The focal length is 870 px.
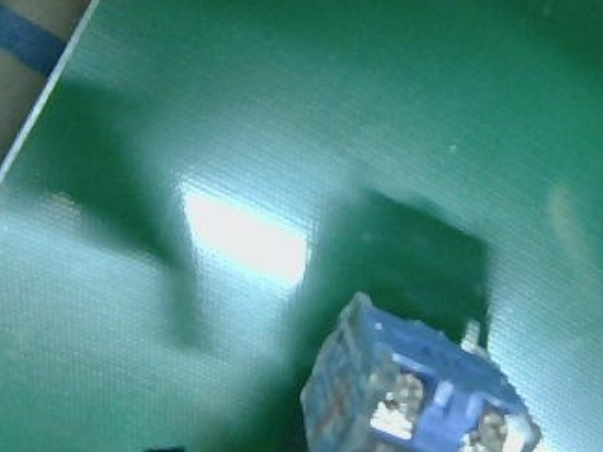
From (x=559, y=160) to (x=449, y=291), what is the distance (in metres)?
0.031

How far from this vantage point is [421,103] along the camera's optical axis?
0.462ft

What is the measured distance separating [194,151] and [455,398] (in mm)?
59

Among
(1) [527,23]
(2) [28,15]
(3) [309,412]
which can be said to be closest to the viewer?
(1) [527,23]

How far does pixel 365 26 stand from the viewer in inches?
5.33

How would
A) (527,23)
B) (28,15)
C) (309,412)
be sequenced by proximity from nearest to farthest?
(527,23) < (309,412) < (28,15)

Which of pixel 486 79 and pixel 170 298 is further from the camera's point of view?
pixel 170 298

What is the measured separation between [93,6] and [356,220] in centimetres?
5.6

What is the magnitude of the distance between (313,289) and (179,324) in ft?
0.083

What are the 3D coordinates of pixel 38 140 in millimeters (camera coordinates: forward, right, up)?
(146, -43, 14)

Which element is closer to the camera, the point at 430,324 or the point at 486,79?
the point at 486,79

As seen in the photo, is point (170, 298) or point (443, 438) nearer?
point (443, 438)

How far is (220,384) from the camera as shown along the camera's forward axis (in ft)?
0.549

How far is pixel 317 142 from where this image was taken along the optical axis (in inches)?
5.69

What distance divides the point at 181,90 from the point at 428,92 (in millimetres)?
40

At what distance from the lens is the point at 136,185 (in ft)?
0.489

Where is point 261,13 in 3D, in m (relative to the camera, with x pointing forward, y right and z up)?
(0.135, -0.006, 0.033)

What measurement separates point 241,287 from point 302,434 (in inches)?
1.10

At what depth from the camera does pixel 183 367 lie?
0.166 m

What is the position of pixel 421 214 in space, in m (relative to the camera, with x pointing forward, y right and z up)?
(0.150, 0.021, 0.002)

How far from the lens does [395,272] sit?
15.6 centimetres

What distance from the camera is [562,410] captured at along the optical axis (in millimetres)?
167

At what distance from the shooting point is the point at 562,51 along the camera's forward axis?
0.446 ft
